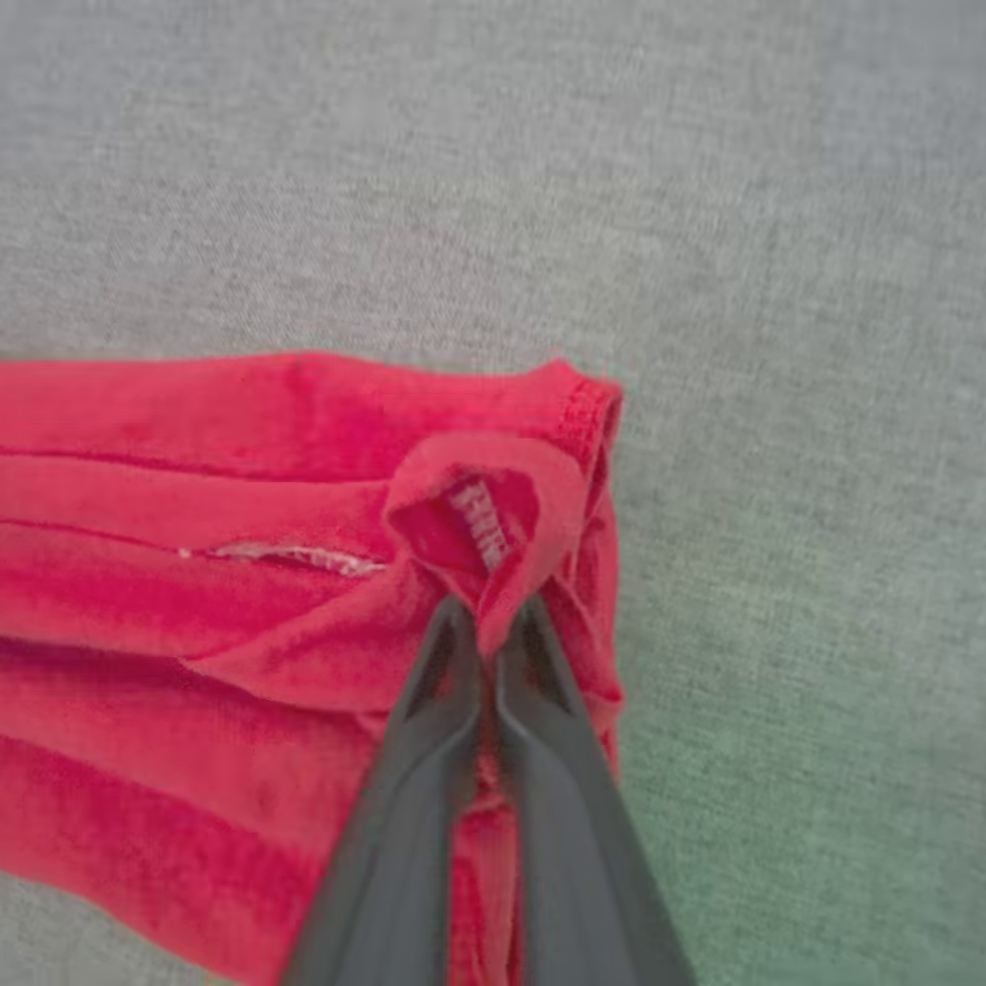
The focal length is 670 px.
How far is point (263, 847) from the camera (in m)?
0.121
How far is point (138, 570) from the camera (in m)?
0.129
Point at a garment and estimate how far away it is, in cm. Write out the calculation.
Position in the image: (7, 548)
Opposite edges: (50, 883), (122, 364)
Span in the image = sqrt((122 - 50)**2 + (883 - 364)**2) = 524 px
True span ~ 10.4 cm
Depth = focal length * true span / span in the image = 670 * 10.4 / 524 = 13.3 cm
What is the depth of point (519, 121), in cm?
15.5
